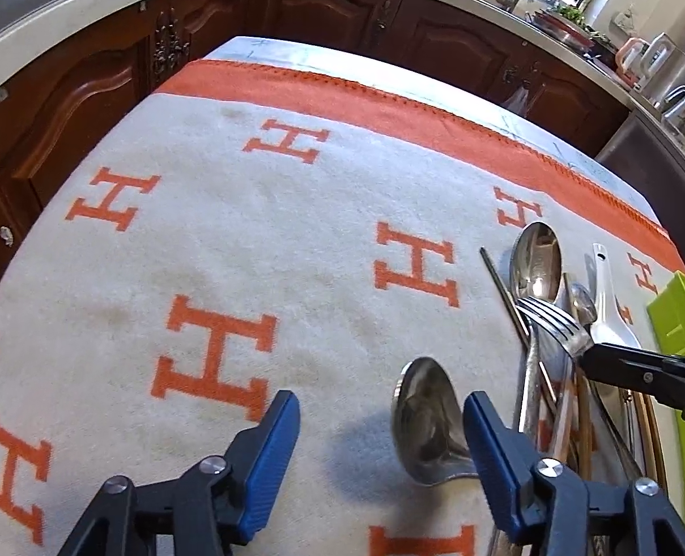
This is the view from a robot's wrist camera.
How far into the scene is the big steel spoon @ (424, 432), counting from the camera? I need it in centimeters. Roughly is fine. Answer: 10 cm
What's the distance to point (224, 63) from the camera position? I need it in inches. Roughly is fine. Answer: 11 in
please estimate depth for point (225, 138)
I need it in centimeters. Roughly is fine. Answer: 21 cm
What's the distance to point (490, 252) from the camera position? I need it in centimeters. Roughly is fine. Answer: 20 cm
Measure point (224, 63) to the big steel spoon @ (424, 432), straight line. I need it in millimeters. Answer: 338 mm
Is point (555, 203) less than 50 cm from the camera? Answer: yes
